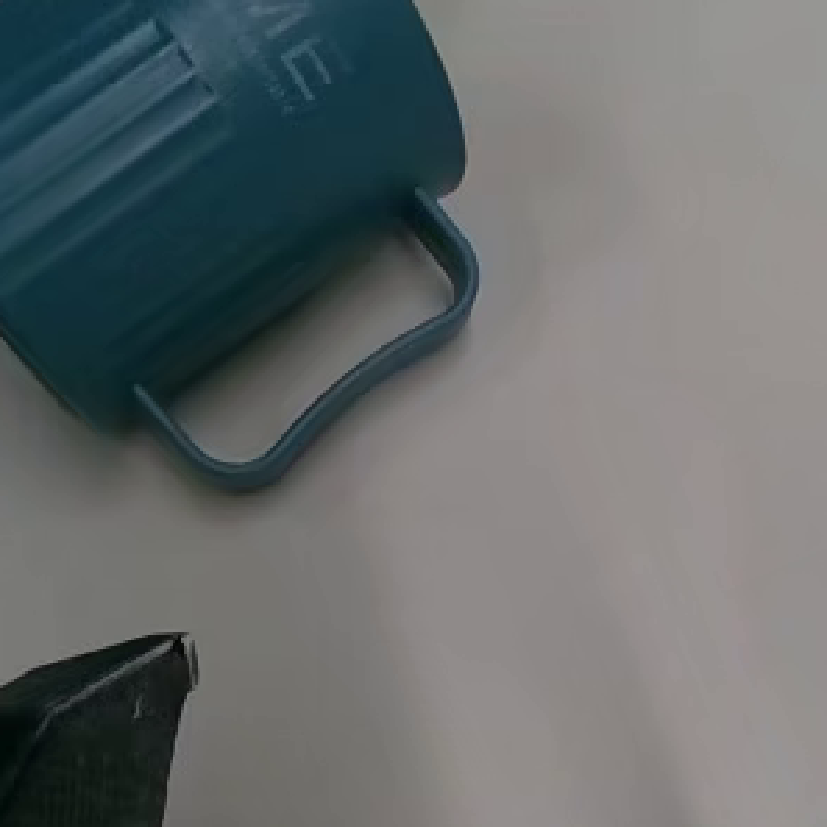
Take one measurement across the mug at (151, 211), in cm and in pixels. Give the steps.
Physical size ≈ 8.9 cm
Edges: (0, 335), (410, 1)
Size in pixels = √((410 − 0)² + (335 − 1)²) = 529 px
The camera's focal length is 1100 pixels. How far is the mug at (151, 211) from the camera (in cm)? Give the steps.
Distance from the camera = focal length × physical size ÷ size in pixels = 1100 × 8.9 ÷ 529 = 18.5 cm
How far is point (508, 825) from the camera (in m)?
0.18
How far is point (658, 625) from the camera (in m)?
0.19
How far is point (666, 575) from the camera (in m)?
0.20
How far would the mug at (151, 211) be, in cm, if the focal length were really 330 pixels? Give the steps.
Distance from the camera = focal length × physical size ÷ size in pixels = 330 × 8.9 ÷ 529 = 5.6 cm
